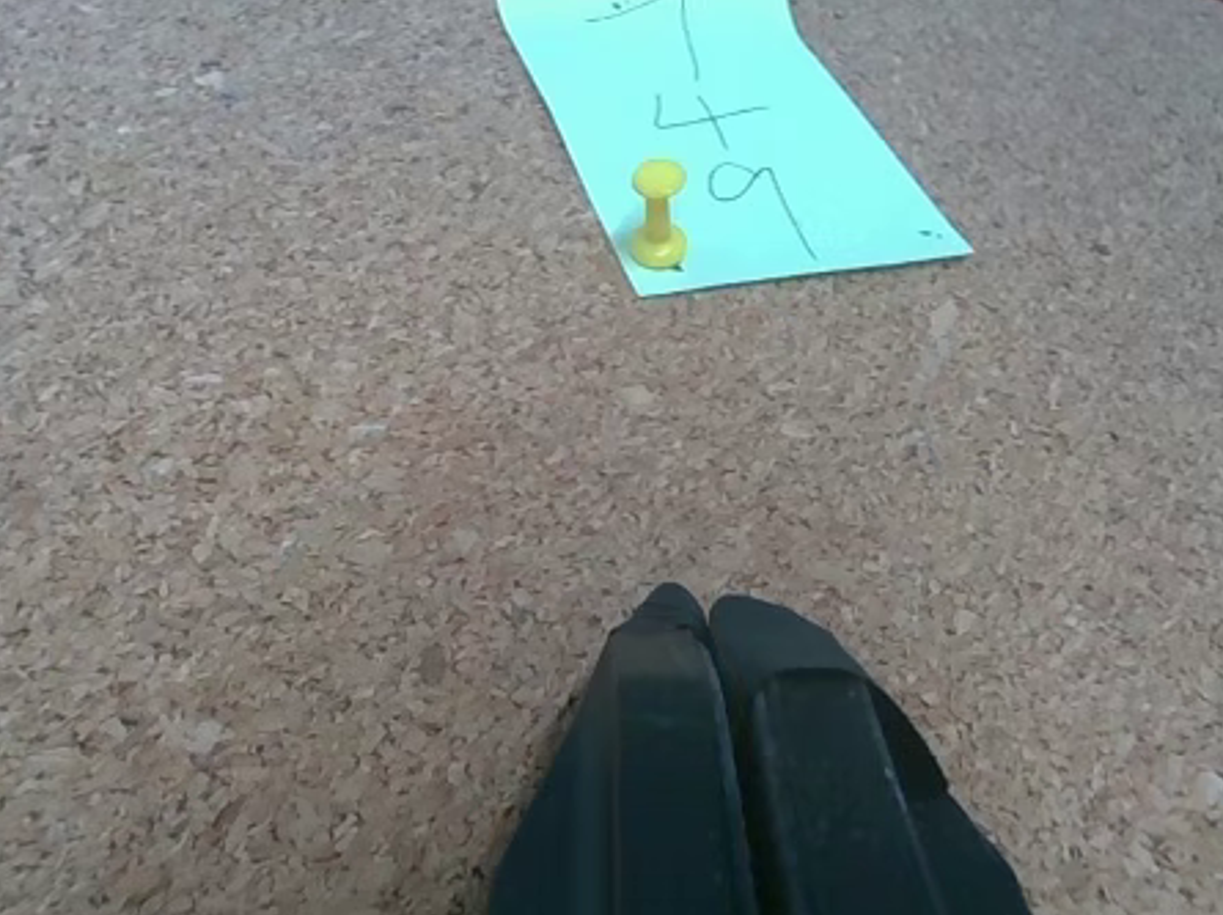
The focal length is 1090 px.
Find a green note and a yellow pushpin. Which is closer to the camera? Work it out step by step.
Green note: at (691, 70), depth ≈ 17.7 cm
Yellow pushpin: at (660, 245), depth ≈ 14.4 cm
Depths: 14.4 < 17.7
Closer to the camera: yellow pushpin
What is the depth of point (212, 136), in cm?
14.9
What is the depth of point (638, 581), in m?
0.11
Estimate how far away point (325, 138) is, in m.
0.15
